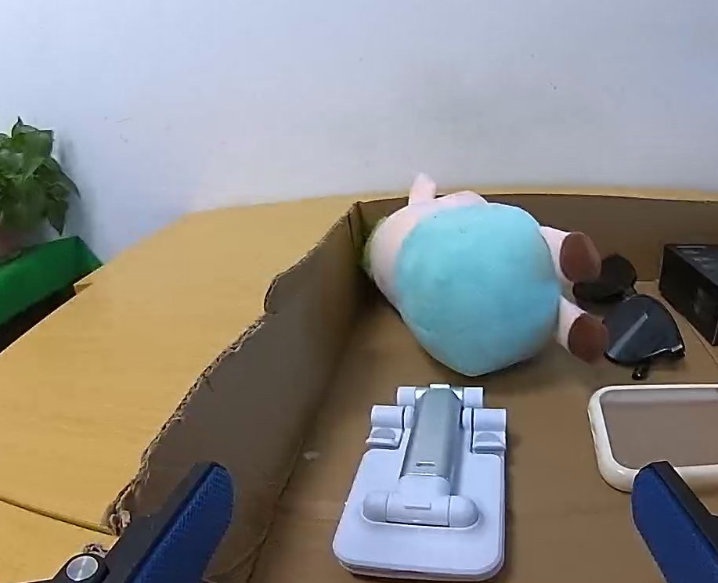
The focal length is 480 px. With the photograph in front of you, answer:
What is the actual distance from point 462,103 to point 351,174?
0.249m

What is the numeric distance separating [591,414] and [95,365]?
0.393 meters

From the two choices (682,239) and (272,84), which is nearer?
(682,239)

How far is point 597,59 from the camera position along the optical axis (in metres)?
0.732

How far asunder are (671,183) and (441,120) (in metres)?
0.476

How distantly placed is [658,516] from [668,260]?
32.4cm

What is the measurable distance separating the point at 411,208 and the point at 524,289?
12.9cm

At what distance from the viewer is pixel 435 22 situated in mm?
766

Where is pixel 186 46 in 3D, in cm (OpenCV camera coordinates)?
(-36.7, -49.9, 85.2)

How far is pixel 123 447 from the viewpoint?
27.2cm

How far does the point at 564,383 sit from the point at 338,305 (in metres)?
0.159

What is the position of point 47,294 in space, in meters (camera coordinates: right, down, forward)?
(-0.733, -0.007, 0.954)

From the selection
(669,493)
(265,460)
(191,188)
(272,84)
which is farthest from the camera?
(191,188)

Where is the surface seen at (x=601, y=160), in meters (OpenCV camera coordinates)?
(0.452, -0.258, 0.808)

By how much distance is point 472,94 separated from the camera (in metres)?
0.807

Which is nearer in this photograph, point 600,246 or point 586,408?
point 586,408

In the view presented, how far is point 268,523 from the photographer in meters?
0.195

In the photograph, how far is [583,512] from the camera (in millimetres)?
174

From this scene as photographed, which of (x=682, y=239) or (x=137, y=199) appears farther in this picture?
(x=137, y=199)

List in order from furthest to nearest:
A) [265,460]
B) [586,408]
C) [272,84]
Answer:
[272,84]
[586,408]
[265,460]

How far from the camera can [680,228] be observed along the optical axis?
0.351m

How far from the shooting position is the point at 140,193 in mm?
998

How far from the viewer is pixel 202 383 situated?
0.584 ft
